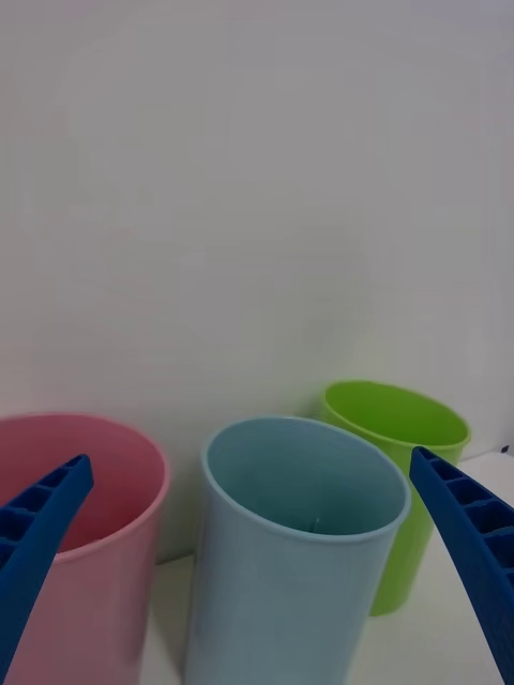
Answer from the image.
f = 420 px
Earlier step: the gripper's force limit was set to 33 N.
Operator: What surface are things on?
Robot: A plain white surface
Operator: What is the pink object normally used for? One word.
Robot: Storage
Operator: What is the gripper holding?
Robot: Nothing
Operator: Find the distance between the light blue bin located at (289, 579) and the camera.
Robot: 10.7in
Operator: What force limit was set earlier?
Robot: The force limit was set to 33 N.
